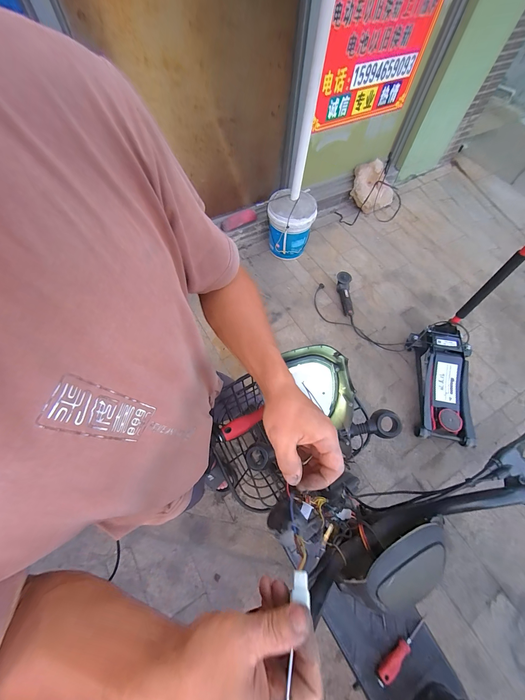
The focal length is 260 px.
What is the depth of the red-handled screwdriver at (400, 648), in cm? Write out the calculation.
Opposite edges: (423, 616), (386, 686)
Real span across the view ≈ 20.8 cm
Span in the image = √((423 - 386)² + (686 - 616)²) = 79 px
Distance from the camera = focal length · real span / span in the image = 260 · 20.8 / 79 = 68.5 cm
